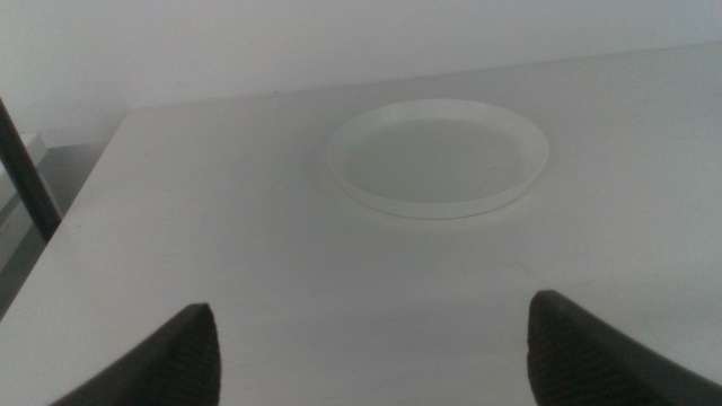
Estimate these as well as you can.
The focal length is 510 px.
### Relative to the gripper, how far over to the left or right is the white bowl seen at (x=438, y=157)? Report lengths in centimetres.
right 6.5

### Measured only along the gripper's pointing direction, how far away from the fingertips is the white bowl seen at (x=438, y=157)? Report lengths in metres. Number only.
0.336

